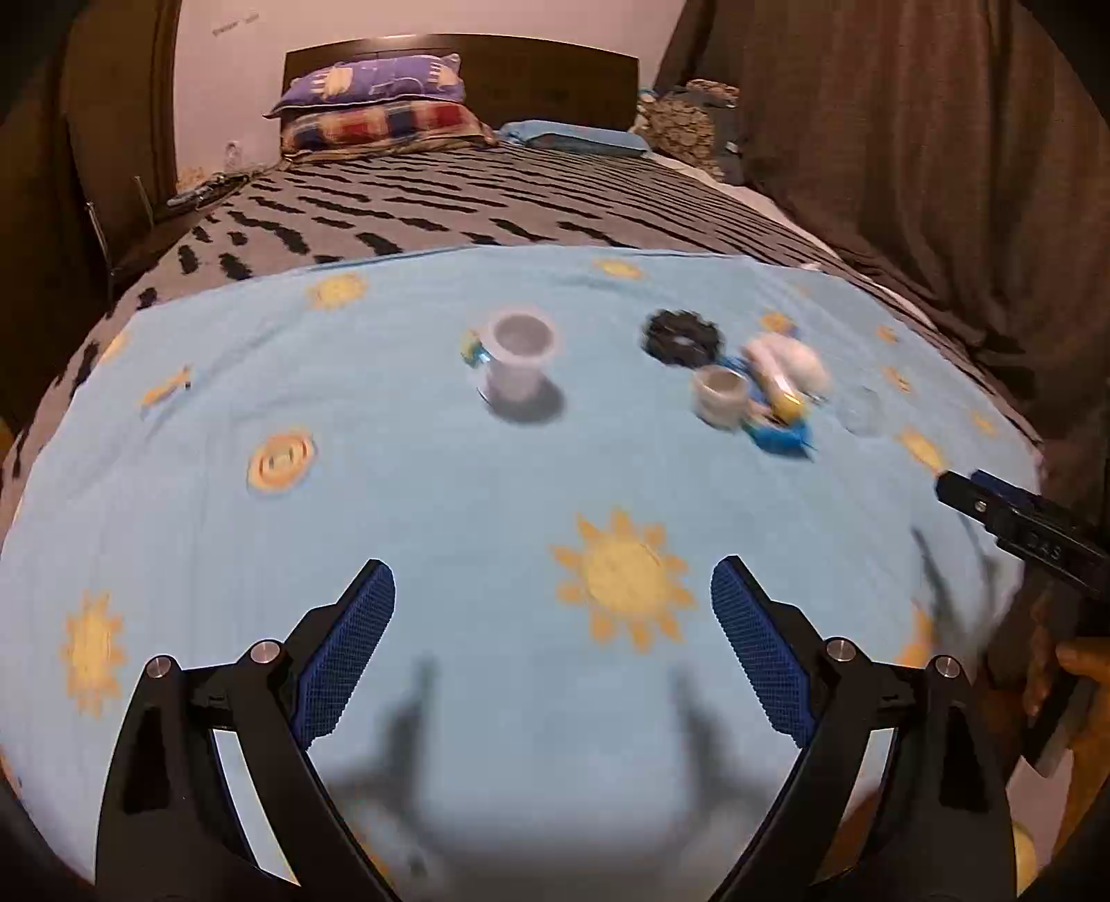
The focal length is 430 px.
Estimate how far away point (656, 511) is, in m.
0.211
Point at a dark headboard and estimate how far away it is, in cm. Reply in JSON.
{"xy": [514, 80], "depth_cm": 123.1}
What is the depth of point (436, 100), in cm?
98.0
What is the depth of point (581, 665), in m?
0.152
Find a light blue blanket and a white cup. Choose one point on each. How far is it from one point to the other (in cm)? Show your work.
Light blue blanket: pixel (553, 724), depth ~ 13.4 cm
White cup: pixel (518, 339), depth ~ 24.6 cm
Gap in the image plane ~ 16.7 cm
Depth gap = 24.6 - 13.4 = 11.2 cm
Distance = sqrt(gap in the image plane**2 + depth gap**2) = sqrt(16.7**2 + 11.2**2) = 20.1 cm
